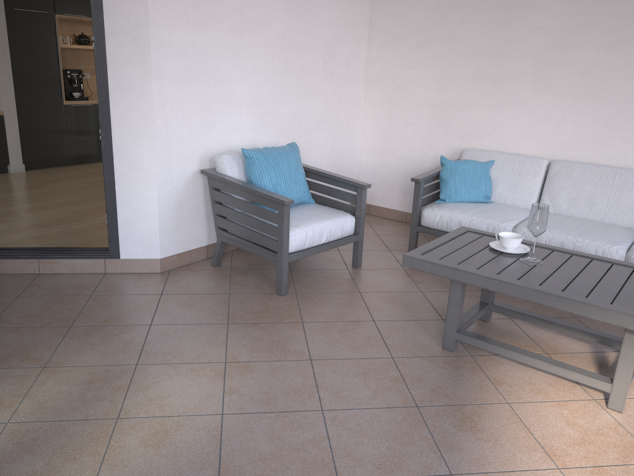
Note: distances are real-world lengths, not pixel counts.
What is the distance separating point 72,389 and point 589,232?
9.98ft

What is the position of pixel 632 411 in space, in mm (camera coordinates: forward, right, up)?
(2323, 1334, -732)

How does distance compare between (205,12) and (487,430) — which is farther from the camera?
(205,12)

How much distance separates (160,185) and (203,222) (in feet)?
1.52

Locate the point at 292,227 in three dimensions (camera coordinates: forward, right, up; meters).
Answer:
(3.32, -0.15, 0.06)

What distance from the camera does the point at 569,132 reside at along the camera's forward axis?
4009 mm

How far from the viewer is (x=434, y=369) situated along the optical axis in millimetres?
2580

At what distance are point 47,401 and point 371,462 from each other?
1.31 metres

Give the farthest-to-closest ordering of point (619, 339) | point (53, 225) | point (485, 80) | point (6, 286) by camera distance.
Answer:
point (53, 225)
point (485, 80)
point (6, 286)
point (619, 339)

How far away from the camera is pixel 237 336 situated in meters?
2.81

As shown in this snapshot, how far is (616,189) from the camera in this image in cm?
367

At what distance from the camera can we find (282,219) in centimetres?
318

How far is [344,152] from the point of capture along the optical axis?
494cm

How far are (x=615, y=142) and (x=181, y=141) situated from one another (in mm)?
2972

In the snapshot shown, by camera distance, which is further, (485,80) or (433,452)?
(485,80)

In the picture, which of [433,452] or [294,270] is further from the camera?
[294,270]

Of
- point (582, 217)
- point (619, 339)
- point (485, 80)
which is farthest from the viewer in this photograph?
point (485, 80)

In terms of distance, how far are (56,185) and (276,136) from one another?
11.1ft

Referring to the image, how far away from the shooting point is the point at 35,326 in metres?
2.81

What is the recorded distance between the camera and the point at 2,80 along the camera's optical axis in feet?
21.3

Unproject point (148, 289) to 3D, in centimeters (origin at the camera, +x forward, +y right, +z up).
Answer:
(333, -102, -31)

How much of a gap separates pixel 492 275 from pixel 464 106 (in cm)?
238

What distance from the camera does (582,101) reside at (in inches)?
154
